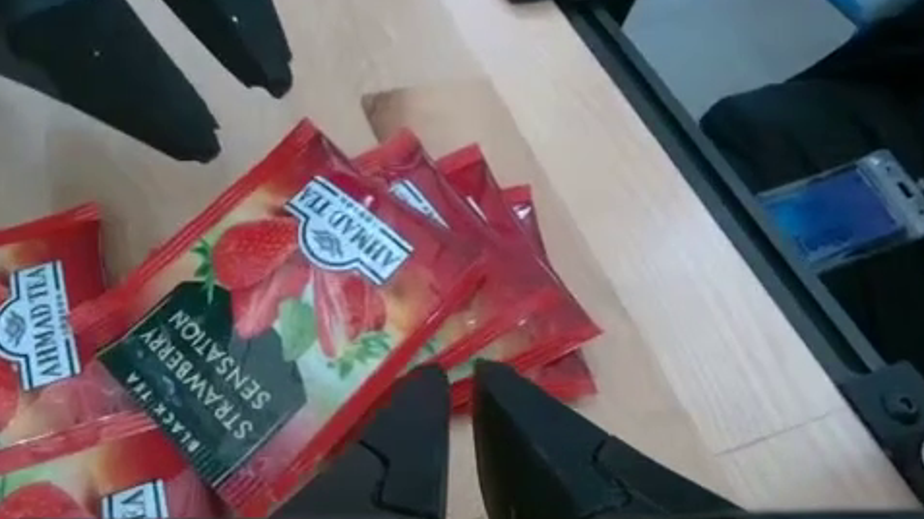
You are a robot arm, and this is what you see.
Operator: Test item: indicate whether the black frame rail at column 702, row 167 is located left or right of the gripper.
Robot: right
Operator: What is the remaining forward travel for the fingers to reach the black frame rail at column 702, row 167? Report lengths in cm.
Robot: 11.0 centimetres
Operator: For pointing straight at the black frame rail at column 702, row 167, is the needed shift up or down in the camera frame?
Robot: up
